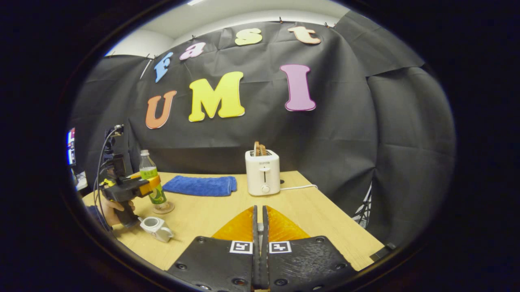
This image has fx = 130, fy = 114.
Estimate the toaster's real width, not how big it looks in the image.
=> 117 millimeters
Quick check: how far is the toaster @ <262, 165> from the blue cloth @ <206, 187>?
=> 302 millimeters
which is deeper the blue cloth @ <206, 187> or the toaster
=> the blue cloth
